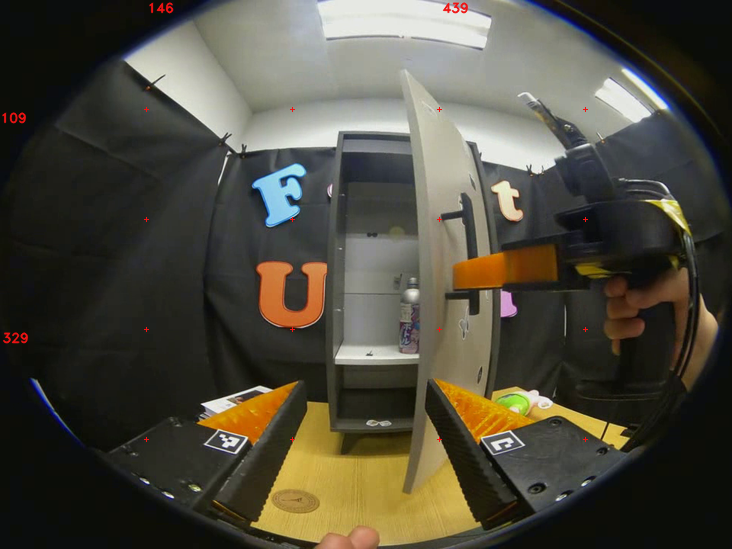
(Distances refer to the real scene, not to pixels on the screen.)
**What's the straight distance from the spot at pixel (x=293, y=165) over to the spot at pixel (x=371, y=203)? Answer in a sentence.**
A string stretched from the spot at pixel (x=293, y=165) to the spot at pixel (x=371, y=203) would measure 57.5 centimetres.

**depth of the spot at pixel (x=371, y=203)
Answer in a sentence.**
In camera coordinates, the spot at pixel (x=371, y=203) has a depth of 79.6 centimetres.

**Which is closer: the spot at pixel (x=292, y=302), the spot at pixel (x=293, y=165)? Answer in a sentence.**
Between the spot at pixel (x=292, y=302) and the spot at pixel (x=293, y=165), the lens is nearest to the spot at pixel (x=292, y=302).

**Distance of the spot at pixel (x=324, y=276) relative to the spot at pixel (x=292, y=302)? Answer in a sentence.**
The 3D distance between the spot at pixel (x=292, y=302) and the spot at pixel (x=324, y=276) comes to 16.9 centimetres.

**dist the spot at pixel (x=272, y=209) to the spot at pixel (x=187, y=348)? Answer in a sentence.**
The distance from the spot at pixel (x=272, y=209) to the spot at pixel (x=187, y=348) is 76.8 centimetres.

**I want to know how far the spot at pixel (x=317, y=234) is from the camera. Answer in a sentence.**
The camera is separated from the spot at pixel (x=317, y=234) by 99.5 centimetres.

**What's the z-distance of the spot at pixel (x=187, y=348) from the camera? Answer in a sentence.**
From where the picture was taken, the spot at pixel (x=187, y=348) is about 72.3 centimetres away.

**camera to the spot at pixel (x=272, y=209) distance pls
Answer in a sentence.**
Seen from the camera, the spot at pixel (x=272, y=209) lies at a depth of 101.0 centimetres.

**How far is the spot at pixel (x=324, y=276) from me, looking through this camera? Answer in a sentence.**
From where the picture was taken, the spot at pixel (x=324, y=276) is about 93.3 centimetres away.

